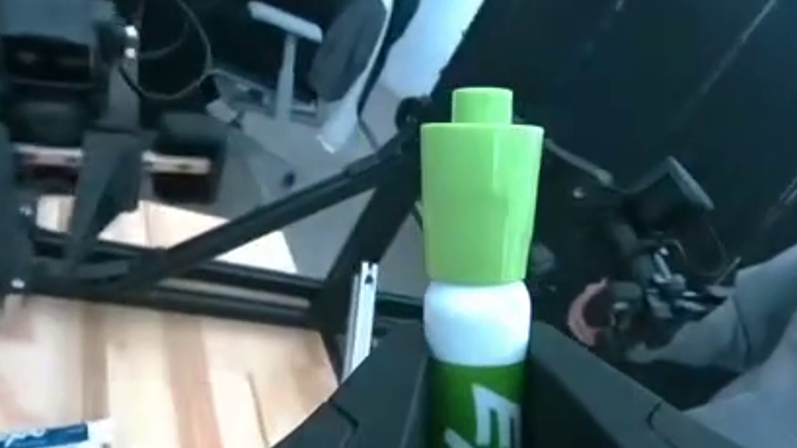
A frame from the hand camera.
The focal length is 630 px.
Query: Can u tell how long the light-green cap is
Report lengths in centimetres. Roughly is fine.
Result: 3 centimeters.
